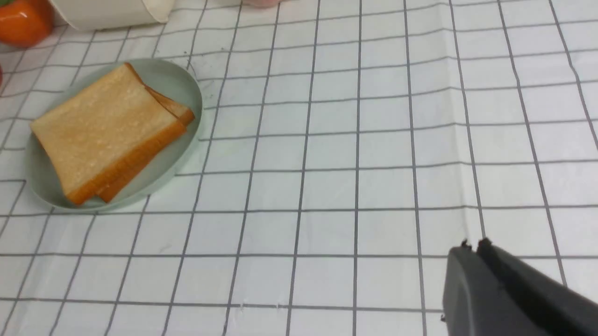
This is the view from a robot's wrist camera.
The surface at (234, 124) — depth?
[a] 41.0 centimetres
[b] 70.0 centimetres
[a]

Do you think the surface at (508, 124) or the surface at (480, 269) is closer to the camera?
[a] the surface at (480, 269)
[b] the surface at (508, 124)
[a]

What's the depth of the surface at (47, 306) in this frame?
[a] 15.3 centimetres
[b] 23.2 centimetres
[c] 53.1 centimetres
[d] 35.1 centimetres
[d]

If I'm looking through this camera, how far away is the surface at (291, 155)?
[a] 20.6 centimetres
[b] 37.7 centimetres
[b]

Distance of the surface at (211, 241) from the lens?
[a] 114.0 centimetres
[b] 63.1 centimetres
[c] 34.9 centimetres
[c]

Find the distance between the surface at (545, 66) and the camera.
[a] 131.4 centimetres
[b] 37.2 centimetres
[c] 69.9 centimetres
[b]

